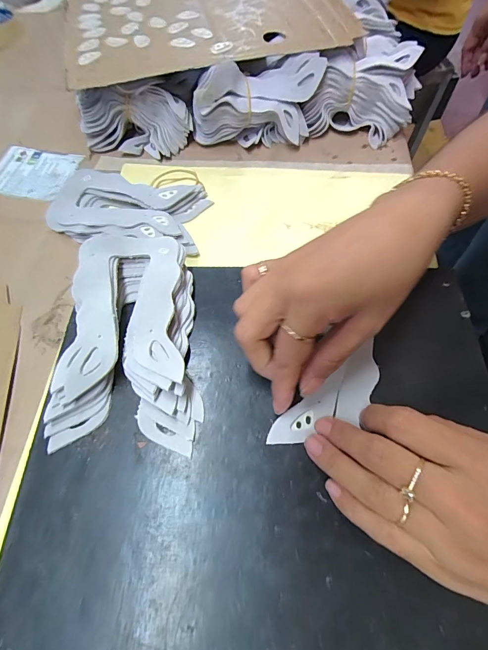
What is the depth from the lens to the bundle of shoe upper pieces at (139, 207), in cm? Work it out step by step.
Edge pixels: (54, 197), (197, 216)
Actual span parallel to the image plane ≈ 14.1 cm
Span in pixels = √((197 - 54)² + (216 - 197)²) = 144 px
Focal length ≈ 340 px
Depth = focal length × actual span / span in pixels = 340 × 14.1 / 144 = 33.3 cm
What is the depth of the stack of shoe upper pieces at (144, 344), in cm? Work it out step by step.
Edge pixels: (166, 236), (166, 448)
Actual span parallel to the image plane ≈ 15.1 cm
Span in pixels = 448 - 236 = 212 px
Depth = focal length × actual span / span in pixels = 340 × 15.1 / 212 = 24.2 cm
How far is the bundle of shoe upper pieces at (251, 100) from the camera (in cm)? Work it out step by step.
Edge pixels: (193, 92), (315, 92)
Actual span parallel to the image plane ≈ 13.4 cm
Span in pixels = 315 - 193 = 122 px
Depth = focal length × actual span / span in pixels = 340 × 13.4 / 122 = 37.3 cm
